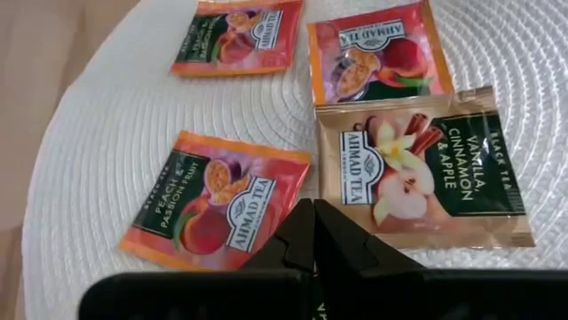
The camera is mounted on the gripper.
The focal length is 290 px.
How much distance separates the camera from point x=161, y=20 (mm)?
around 202 millimeters
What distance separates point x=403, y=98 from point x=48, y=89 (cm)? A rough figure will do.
around 23 centimeters
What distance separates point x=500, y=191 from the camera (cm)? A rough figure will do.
around 11 centimeters
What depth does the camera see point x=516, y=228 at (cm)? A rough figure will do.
around 10 centimeters
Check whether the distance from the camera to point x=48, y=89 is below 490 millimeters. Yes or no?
yes
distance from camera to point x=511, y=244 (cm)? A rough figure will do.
around 10 centimeters
